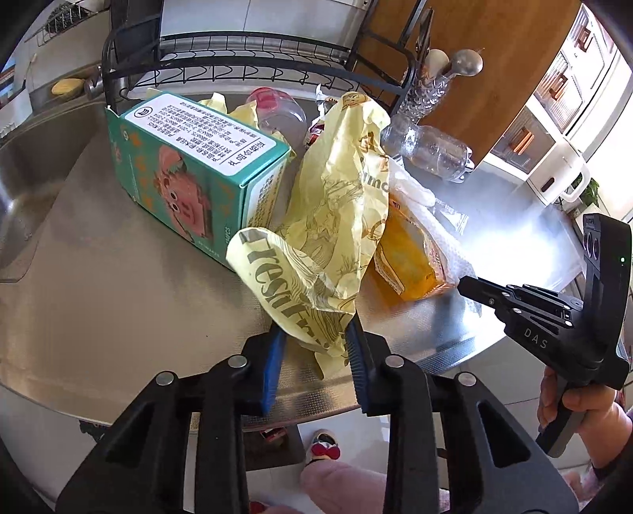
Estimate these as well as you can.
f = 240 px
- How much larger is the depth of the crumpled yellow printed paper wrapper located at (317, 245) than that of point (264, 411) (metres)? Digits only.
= 0.049
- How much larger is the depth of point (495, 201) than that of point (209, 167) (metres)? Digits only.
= 0.256
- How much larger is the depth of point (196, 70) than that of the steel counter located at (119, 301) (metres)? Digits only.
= 0.116
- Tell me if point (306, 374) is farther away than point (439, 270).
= no
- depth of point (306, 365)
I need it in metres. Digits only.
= 0.139
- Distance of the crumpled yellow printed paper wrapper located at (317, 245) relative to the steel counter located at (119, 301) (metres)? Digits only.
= 0.137
